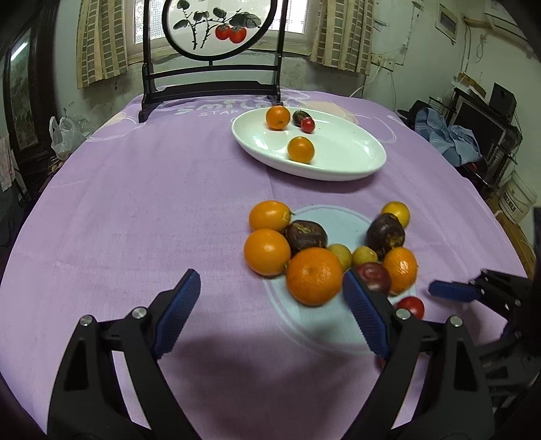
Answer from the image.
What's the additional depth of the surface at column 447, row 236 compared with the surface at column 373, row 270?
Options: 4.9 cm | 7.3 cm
7.3 cm
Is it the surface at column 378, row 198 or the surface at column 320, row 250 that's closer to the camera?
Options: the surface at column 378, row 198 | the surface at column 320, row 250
the surface at column 320, row 250
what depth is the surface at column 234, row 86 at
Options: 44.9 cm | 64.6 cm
44.9 cm
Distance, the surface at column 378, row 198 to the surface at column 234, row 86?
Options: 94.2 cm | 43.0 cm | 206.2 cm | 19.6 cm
43.0 cm
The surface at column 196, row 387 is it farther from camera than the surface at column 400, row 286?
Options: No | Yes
No
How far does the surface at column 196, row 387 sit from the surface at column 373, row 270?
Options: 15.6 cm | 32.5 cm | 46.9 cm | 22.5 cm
15.6 cm
